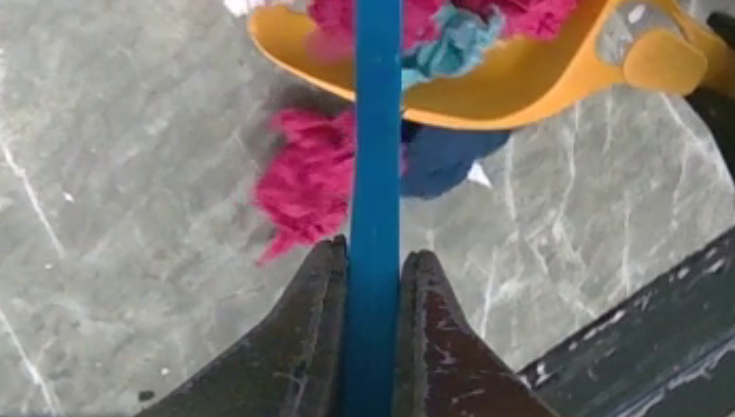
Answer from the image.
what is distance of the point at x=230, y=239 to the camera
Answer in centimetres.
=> 35 centimetres.
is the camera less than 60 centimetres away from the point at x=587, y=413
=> Yep.
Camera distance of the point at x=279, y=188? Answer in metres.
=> 0.32 metres.
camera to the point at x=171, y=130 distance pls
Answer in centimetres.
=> 32 centimetres.
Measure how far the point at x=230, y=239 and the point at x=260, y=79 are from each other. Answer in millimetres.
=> 66 millimetres.
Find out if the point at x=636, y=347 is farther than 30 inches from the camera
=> Nope.
